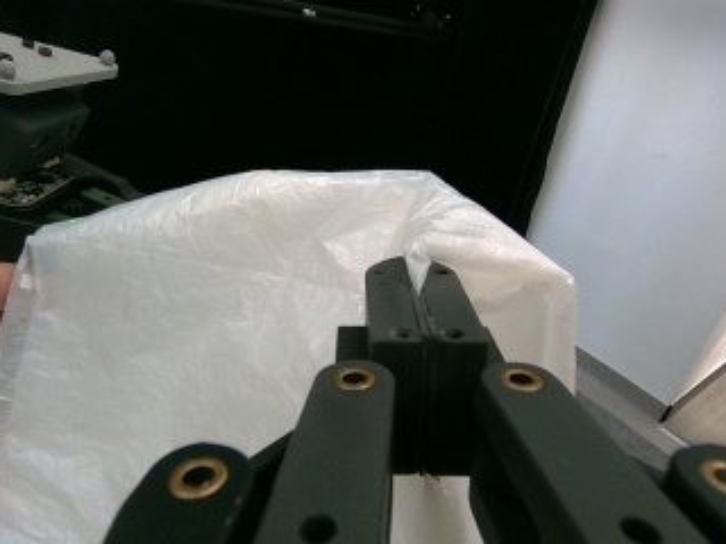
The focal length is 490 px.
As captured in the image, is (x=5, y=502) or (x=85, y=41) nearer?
(x=5, y=502)

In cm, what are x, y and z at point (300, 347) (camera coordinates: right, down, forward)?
(-1.9, 2.3, 14.9)

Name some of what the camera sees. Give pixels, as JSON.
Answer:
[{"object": "film", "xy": [225, 316]}]

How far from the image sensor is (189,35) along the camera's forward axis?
105.6cm

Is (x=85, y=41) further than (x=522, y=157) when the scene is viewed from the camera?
No

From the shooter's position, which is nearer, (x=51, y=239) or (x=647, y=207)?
(x=51, y=239)

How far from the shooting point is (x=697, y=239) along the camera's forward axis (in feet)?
4.868

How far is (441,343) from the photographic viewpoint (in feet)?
0.254

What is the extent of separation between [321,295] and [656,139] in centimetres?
168.0

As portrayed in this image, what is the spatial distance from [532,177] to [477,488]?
167.9cm

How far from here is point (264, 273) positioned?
0.530 ft

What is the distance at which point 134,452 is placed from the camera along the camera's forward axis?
0.138 metres

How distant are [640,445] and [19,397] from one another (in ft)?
5.886

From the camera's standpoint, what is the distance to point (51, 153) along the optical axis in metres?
0.209

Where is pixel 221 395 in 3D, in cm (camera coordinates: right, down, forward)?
(-4.1, 3.6, 14.3)

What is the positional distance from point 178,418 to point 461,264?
0.092 m

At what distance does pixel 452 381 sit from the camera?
78 mm

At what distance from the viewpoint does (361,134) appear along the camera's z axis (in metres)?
1.415
